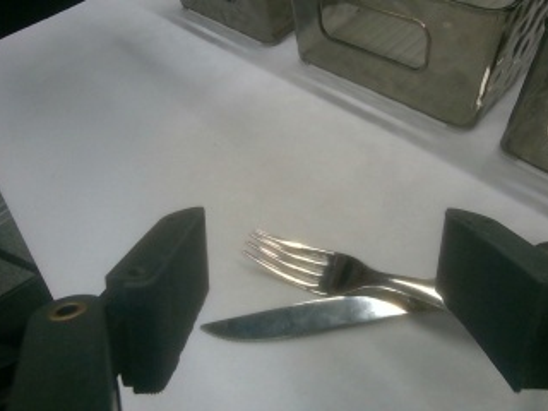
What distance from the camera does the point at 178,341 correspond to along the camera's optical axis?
0.08 m

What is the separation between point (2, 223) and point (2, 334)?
1063mm

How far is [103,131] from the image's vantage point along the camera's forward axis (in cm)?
29.7

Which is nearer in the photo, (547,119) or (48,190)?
(547,119)

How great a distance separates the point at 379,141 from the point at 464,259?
0.525 feet

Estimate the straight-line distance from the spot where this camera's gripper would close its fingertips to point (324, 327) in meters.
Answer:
0.08

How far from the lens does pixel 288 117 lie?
0.27 meters

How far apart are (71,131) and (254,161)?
16.4 cm

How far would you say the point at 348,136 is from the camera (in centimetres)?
24.5

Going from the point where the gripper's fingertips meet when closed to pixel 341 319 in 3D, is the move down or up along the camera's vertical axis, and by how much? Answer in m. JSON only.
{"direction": "down", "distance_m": 0.046}

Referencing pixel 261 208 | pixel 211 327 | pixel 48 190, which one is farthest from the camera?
pixel 48 190

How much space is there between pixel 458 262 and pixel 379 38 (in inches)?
7.12

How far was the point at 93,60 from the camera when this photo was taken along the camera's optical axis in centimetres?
36.5

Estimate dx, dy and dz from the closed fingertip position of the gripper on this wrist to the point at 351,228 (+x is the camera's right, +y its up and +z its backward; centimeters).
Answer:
(3.0, -0.6, -9.1)

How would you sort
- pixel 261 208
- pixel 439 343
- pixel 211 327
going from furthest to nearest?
1. pixel 261 208
2. pixel 211 327
3. pixel 439 343

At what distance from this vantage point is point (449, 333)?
0.16 m

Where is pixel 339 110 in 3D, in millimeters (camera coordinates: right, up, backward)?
(47, 67, -260)

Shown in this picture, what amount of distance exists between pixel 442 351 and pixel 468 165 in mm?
111

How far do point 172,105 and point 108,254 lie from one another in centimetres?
13.4

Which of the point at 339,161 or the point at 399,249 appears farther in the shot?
the point at 339,161

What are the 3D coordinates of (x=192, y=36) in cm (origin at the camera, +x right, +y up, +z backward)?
(-7.7, 16.2, -36.0)

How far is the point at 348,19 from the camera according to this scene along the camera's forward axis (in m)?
0.23

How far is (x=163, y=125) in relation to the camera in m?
0.29

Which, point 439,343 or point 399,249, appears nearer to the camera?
point 439,343

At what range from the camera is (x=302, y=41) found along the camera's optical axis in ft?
0.94

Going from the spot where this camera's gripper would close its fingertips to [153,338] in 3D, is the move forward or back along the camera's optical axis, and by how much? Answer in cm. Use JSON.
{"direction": "back", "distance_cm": 4.3}

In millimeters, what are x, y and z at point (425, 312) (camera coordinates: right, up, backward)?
(70, -49, -169)
